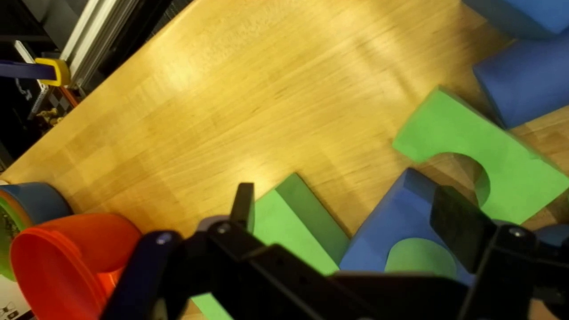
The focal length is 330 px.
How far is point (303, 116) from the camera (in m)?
0.241
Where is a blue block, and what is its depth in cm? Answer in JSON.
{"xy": [396, 222], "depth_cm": 19.4}
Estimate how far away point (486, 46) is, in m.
0.183
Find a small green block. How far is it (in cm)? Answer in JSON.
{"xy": [522, 181], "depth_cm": 15.9}
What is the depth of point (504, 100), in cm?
15.2
